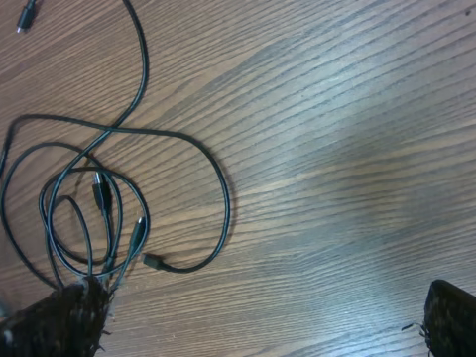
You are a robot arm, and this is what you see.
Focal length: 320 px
- 10 cm forward along the gripper axis — would that still leave it short of the black USB plug at column 26, row 20? Write 1 for yes and 0 for no.
= 1
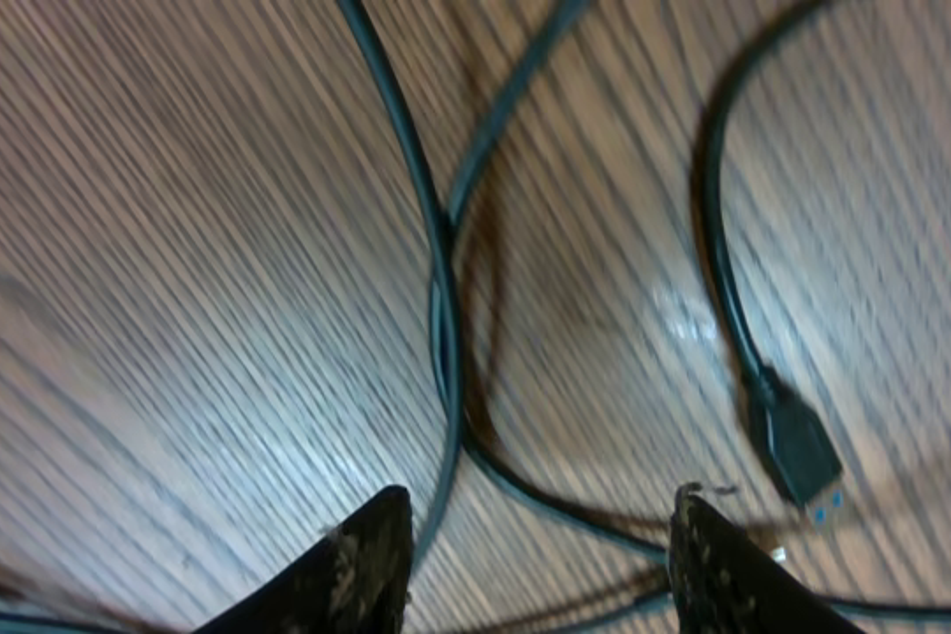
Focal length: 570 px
- 8 cm forward along the gripper axis — would that still leave it short of the black USB plug? Write 1 for yes and 0 for no.
= 0
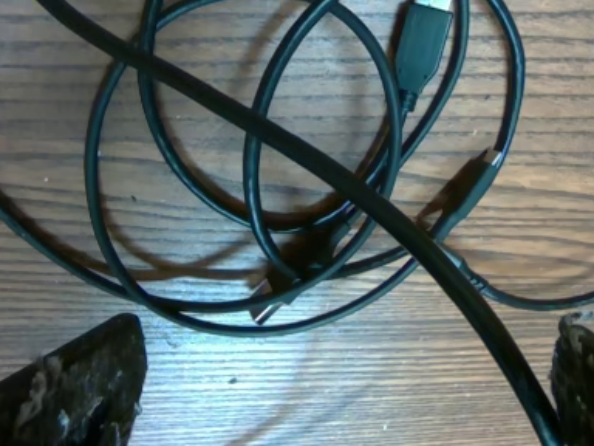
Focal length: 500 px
- 5.6 cm forward along the gripper axis — would that still leave it short of the black USB plug at column 427, row 13? Write 1 for yes and 0 for no.
= 1
